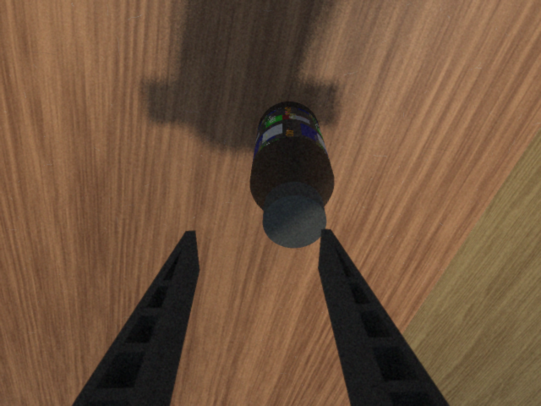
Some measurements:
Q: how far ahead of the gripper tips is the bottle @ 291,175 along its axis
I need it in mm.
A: 66 millimetres.
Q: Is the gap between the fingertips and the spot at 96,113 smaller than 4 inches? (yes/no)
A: No.
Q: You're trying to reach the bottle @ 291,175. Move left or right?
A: Right.
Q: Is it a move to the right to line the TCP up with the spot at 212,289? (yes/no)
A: No.
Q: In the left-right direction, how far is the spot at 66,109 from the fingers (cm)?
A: 14.5 centimetres to the left.
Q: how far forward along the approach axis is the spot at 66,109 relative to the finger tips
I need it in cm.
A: 17.9 centimetres.
